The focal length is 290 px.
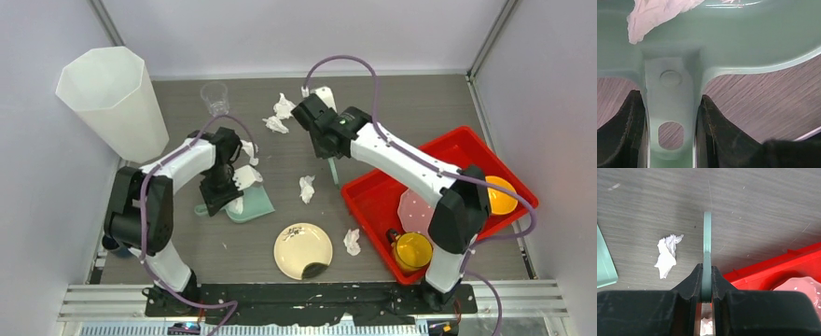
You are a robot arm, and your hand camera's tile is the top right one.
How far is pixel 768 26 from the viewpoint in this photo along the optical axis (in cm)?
12.3

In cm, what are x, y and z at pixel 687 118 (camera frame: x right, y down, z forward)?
(-1.0, 1.5, 12.7)

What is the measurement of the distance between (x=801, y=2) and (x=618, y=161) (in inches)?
3.84

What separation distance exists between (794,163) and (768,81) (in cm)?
17.5

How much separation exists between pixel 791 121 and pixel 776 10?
0.170m

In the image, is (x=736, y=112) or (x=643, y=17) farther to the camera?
(x=736, y=112)

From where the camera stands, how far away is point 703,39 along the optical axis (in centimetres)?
11.7

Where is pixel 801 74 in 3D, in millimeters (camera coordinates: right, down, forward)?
(64, -7, 205)

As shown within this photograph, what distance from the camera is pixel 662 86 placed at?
118 millimetres

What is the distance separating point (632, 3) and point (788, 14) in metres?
0.067

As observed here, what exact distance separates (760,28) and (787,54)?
1.7 centimetres

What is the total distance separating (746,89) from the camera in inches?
8.38

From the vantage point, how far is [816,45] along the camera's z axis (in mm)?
110

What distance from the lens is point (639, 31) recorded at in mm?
110

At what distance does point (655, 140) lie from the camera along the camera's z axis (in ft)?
0.427

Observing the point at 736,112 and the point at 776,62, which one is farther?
the point at 736,112

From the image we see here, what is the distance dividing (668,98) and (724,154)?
5.6 cm

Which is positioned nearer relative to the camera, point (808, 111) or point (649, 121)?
point (649, 121)

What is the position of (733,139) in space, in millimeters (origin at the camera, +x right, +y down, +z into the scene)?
(7, 16, 89)

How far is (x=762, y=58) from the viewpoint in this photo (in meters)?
0.114

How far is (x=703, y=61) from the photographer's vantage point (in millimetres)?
112
